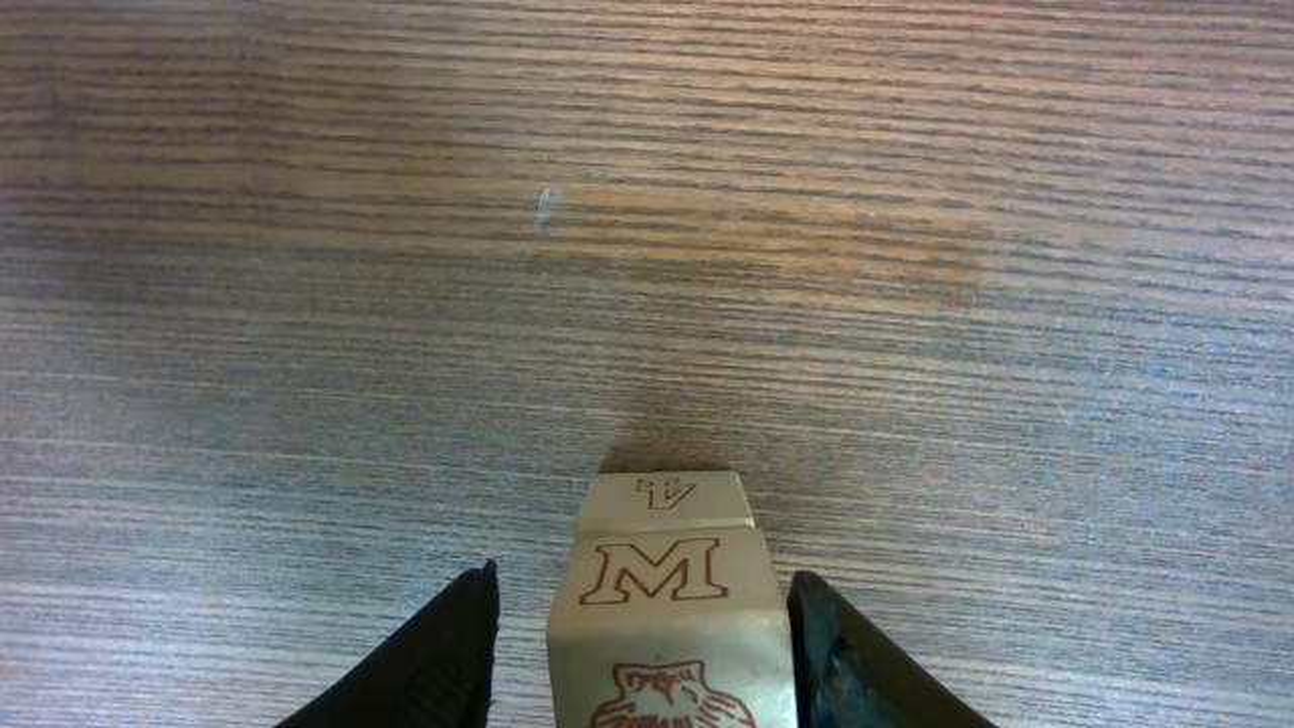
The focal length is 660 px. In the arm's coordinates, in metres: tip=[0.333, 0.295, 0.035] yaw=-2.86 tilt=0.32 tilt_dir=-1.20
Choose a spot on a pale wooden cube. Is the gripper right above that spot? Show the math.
Pale wooden cube: pixel (668, 623)
Going straight down, the gripper lands at: (639, 603)
Gap right in the picture ≈ 0.004 m
Gap up in the picture ≈ 0.007 m, ignoring height (the point only appears below the landing spot because of the viewpoint)
Picture right, in the arm's axes = (cos(yaw), sin(yaw)) = (cos(-2.86), sin(-2.86)) = (-0.961, -0.278)
Picture up, in the arm's axes = (-sin(yaw), cos(yaw)) = (0.278, -0.961)
Move = gap right · picture right + gap up · picture up = 0.004 · (-0.961, -0.278) + 0.007 · (0.278, -0.961) = (-0.002, -0.008) m
Target = tip + move = (0.333, 0.295) + (-0.002, -0.008) = (0.331, 0.287) m
Distance to move = √((-0.002)² + (-0.008)²) = 0.008 m
Lined up (within 0.02 m)? 0.008 < 0.02, so yes
